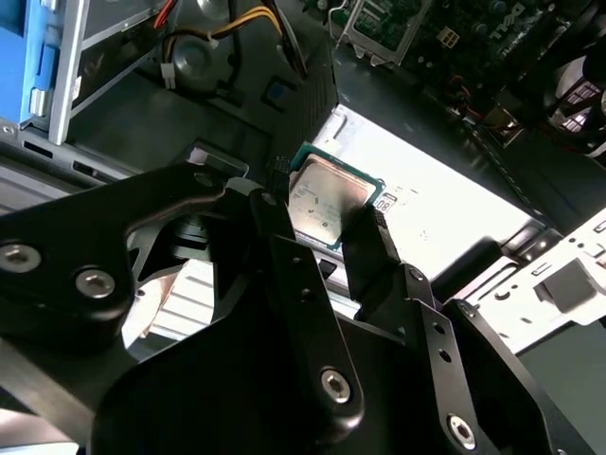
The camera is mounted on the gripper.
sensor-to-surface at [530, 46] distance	27.7 cm
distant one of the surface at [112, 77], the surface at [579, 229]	the surface at [112, 77]
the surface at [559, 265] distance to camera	20.5 cm
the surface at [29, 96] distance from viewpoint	16.1 cm
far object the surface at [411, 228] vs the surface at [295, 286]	the surface at [411, 228]
